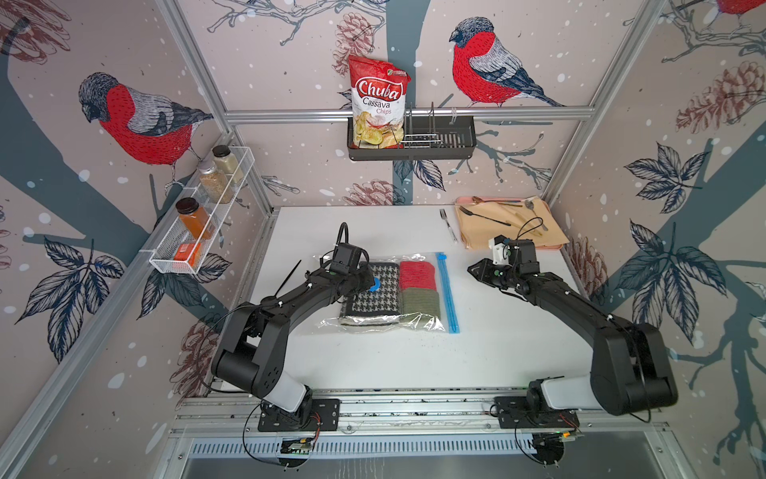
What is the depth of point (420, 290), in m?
0.938
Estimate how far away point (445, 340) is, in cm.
87.1
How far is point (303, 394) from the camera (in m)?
0.641
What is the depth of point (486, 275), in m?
0.802
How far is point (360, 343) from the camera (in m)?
0.871
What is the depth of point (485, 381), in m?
0.818
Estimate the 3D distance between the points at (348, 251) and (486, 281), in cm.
38.8
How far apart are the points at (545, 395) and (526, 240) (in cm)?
35.0
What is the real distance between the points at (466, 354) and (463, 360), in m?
0.020
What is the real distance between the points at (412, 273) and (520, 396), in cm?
44.9
